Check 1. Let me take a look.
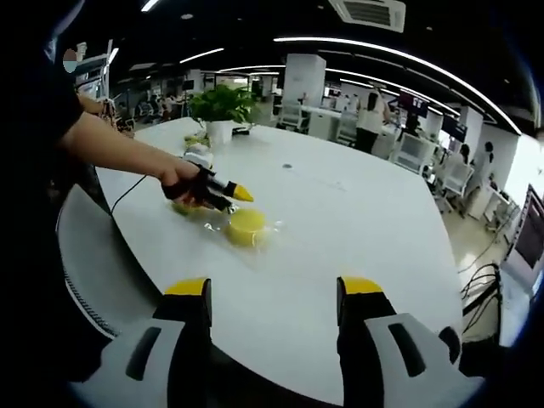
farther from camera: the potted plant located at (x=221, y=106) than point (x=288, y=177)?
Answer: yes
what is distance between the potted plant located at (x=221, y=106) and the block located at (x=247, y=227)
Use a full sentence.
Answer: From the potted plant located at (x=221, y=106) to the block located at (x=247, y=227) it is 67.2 centimetres.
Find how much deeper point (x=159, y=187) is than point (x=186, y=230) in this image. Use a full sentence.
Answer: Subtracting the depth of point (x=186, y=230) from that of point (x=159, y=187) gives 13.8 centimetres.
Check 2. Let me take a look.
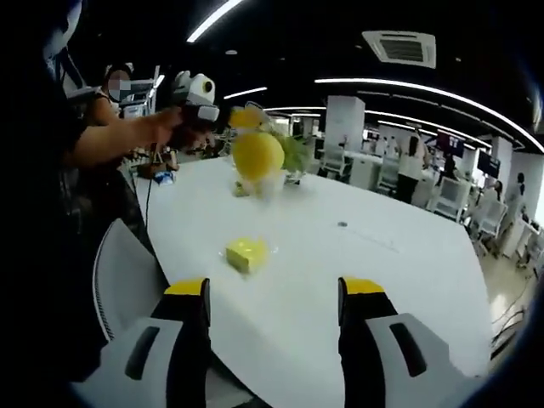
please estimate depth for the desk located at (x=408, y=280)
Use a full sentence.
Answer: The range from the camera to the desk located at (x=408, y=280) is 35.6 centimetres.
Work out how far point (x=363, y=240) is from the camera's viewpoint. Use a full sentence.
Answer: Measured from the camera, point (x=363, y=240) is 55.0 centimetres away.
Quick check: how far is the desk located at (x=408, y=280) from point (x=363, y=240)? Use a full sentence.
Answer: The distance separating the desk located at (x=408, y=280) and point (x=363, y=240) is roughly 22.1 centimetres.
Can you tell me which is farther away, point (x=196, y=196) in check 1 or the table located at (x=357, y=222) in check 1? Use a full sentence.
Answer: Of the two, point (x=196, y=196) in check 1 and the table located at (x=357, y=222) in check 1, the farther is the table located at (x=357, y=222) in check 1.
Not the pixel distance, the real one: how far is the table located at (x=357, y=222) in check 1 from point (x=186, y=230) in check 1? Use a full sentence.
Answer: From the table located at (x=357, y=222) in check 1 to point (x=186, y=230) in check 1 it is 43.0 centimetres.
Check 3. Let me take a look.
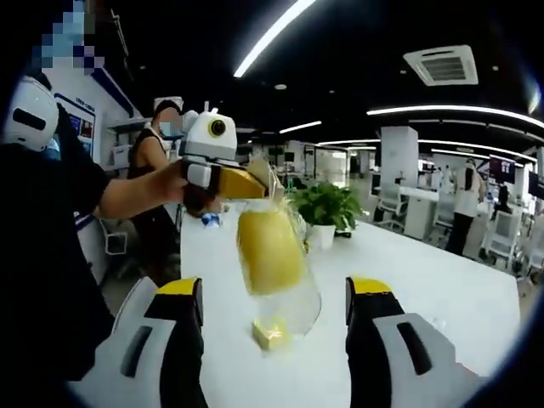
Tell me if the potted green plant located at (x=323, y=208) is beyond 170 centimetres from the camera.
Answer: no
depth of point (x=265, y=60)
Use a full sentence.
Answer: Along the camera's viewing axis, point (x=265, y=60) is 214.0 centimetres out.
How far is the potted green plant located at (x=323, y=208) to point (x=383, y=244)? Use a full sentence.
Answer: Taking depth into account, the potted green plant located at (x=323, y=208) and point (x=383, y=244) are 44.3 centimetres apart.
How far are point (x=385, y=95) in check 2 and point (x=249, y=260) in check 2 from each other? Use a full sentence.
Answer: A string stretched from point (x=385, y=95) in check 2 to point (x=249, y=260) in check 2 would measure 571.9 centimetres.
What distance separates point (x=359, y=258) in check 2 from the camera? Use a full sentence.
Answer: From where the picture was taken, point (x=359, y=258) in check 2 is about 46.5 centimetres away.
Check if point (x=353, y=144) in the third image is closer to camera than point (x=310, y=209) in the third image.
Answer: no
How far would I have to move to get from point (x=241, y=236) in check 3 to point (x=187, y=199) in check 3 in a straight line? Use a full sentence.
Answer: Taking depth into account, point (x=241, y=236) in check 3 and point (x=187, y=199) in check 3 are 15.1 centimetres apart.
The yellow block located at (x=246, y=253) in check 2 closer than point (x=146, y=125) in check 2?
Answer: no
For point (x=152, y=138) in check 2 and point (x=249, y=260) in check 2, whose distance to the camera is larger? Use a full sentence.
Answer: When point (x=152, y=138) in check 2 and point (x=249, y=260) in check 2 are compared by camera distance, the farther is point (x=249, y=260) in check 2.
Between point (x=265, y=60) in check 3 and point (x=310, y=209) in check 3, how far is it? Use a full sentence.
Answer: Taking depth into account, point (x=310, y=209) in check 3 and point (x=265, y=60) in check 3 are 260.7 centimetres apart.
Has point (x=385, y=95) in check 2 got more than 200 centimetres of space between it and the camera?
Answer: yes
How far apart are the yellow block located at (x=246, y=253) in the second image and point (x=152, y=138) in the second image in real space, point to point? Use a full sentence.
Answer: Measured point to point, the yellow block located at (x=246, y=253) in the second image and point (x=152, y=138) in the second image are 32.8 centimetres apart.
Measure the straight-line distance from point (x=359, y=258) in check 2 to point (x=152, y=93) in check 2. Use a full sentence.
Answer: Measured in 3D, the distance from point (x=359, y=258) in check 2 to point (x=152, y=93) in check 2 is 265.8 centimetres.
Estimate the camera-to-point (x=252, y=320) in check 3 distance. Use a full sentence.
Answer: The camera is separated from point (x=252, y=320) in check 3 by 41.4 centimetres.
